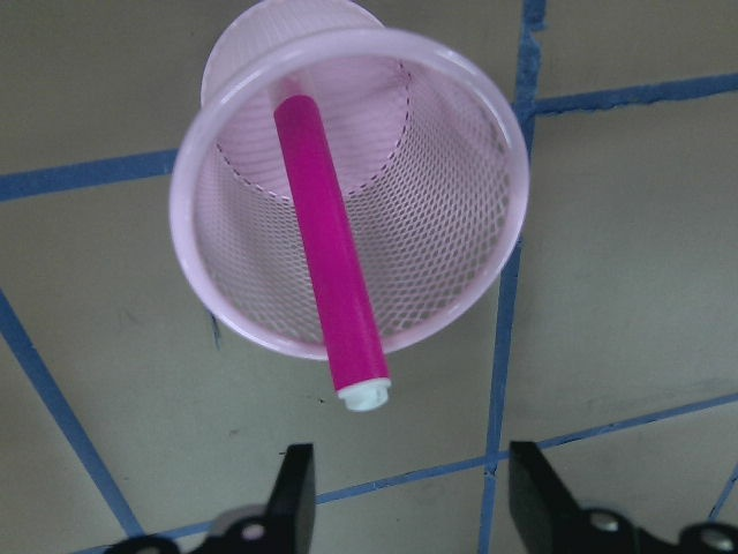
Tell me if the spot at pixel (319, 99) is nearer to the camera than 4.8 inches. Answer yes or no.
No.
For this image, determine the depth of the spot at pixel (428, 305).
6.5 inches.
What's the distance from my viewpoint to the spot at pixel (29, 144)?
7.9 inches.
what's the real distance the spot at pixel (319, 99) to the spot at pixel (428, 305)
3.8 inches.
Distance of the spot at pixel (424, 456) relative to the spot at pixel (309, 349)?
9.2 inches.
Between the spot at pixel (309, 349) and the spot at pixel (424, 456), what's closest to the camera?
The spot at pixel (309, 349).
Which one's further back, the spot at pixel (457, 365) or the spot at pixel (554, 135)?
The spot at pixel (457, 365).
